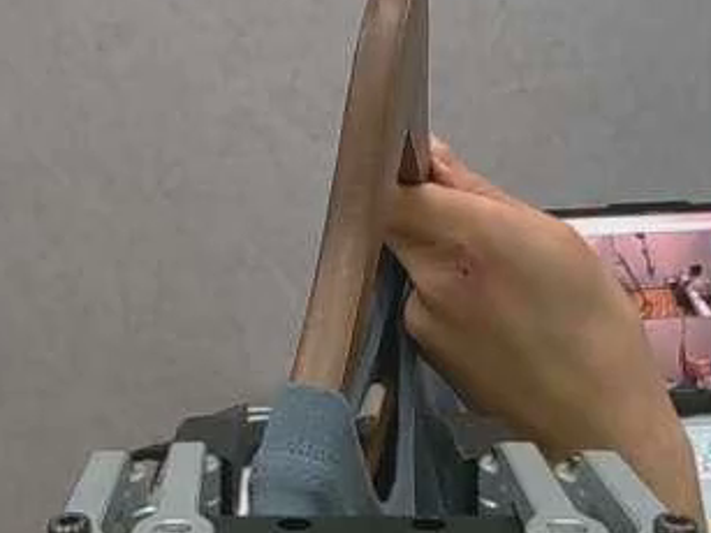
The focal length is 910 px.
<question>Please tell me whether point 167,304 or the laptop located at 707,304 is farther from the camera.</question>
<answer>Point 167,304.</answer>
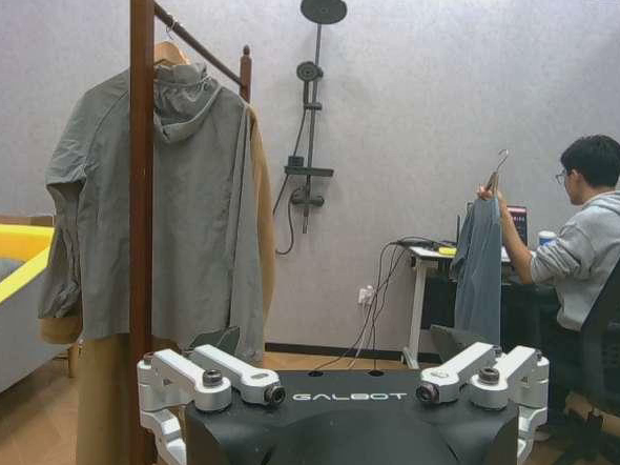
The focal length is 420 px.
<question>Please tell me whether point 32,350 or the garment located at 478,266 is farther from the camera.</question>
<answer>Point 32,350.</answer>
